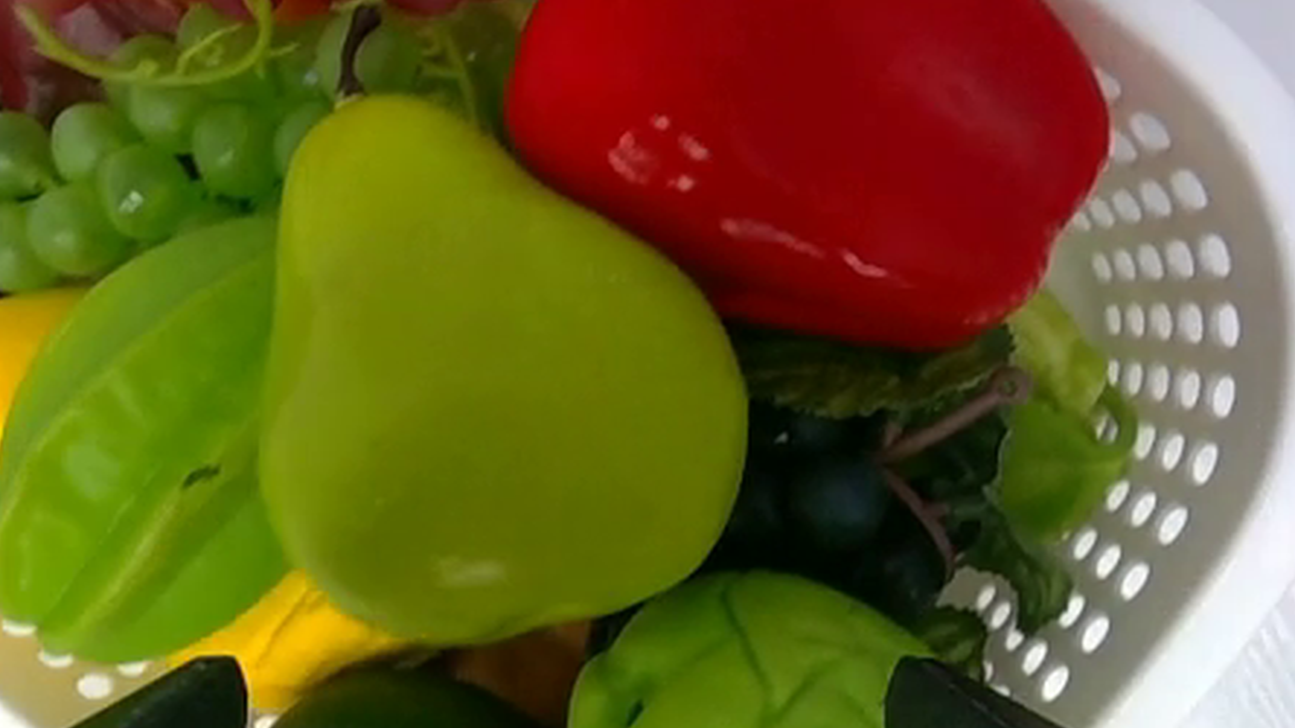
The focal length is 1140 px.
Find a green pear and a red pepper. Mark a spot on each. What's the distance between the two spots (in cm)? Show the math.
Green pear: at (507, 412), depth ≈ 15.9 cm
Red pepper: at (790, 77), depth ≈ 16.7 cm
Offset across the image ≈ 6.5 cm
Depth offset = 16.7 - 15.9 = 0.8 cm
Straight-line distance = √(offset across the image² + depth offset²) = √(6.5² + 0.8²) = 6.5 cm
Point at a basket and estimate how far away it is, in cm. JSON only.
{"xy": [1206, 260], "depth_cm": 19.3}
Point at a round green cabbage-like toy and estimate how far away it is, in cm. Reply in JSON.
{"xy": [726, 726], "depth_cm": 18.1}
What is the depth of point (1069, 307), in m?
0.245
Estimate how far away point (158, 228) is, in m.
0.232
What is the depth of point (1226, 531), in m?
0.182
